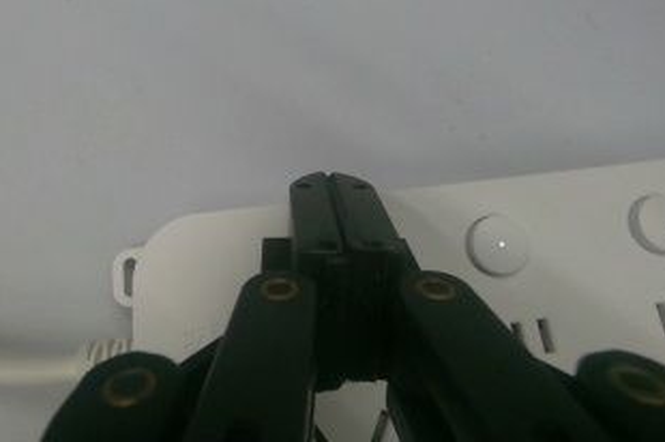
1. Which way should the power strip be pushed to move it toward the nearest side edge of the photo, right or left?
Right
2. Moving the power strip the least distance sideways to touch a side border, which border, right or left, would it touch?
Right
